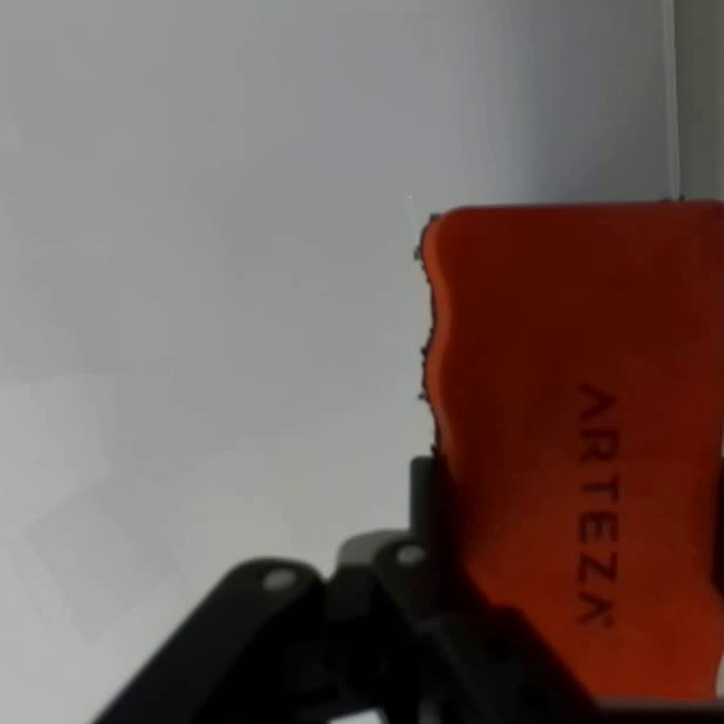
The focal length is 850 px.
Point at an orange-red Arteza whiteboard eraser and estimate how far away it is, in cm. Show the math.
Location: (580, 349)
Endpoints: (435, 449), (721, 449)
Size in the image = 721 - 435 = 286 px
Physical size ~ 5.2 cm
Distance = focal length * physical size / size in the image = 850 * 5.2 / 286 = 15.5 cm
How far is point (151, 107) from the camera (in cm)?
19.9
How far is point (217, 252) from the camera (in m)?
0.217
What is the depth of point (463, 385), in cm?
15.0
